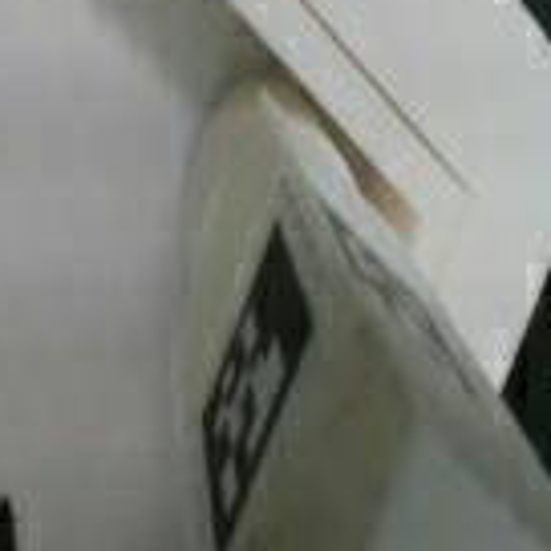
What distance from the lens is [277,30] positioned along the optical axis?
4.34 inches

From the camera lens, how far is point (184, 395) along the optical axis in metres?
0.09

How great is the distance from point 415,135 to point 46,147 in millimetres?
75

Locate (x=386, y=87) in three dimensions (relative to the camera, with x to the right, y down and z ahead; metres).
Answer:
(0.020, -0.019, 0.117)

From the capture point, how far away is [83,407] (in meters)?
0.14

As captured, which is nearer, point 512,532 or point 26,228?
point 512,532

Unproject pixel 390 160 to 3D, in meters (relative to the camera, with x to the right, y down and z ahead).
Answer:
(0.021, -0.012, 0.120)

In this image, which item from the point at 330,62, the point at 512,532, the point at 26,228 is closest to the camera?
the point at 512,532

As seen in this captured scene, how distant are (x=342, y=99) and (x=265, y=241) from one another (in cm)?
4.2

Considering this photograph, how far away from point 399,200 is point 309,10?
2.8 centimetres

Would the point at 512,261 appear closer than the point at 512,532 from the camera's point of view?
No

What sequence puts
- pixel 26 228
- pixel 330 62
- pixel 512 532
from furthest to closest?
pixel 26 228 > pixel 330 62 > pixel 512 532

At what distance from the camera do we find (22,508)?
0.15 meters

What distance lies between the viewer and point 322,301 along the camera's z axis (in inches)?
2.76

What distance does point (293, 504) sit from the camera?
0.06m

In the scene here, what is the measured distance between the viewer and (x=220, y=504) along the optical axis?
0.08 metres

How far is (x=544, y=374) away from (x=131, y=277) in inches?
4.19

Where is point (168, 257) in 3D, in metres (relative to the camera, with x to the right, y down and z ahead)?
(-0.024, -0.002, 0.141)

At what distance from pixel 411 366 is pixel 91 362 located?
0.10 m

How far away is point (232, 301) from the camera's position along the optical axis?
0.09 m

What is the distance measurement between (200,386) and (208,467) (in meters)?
0.01

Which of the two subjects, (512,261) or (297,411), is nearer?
(297,411)

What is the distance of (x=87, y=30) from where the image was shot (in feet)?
0.42
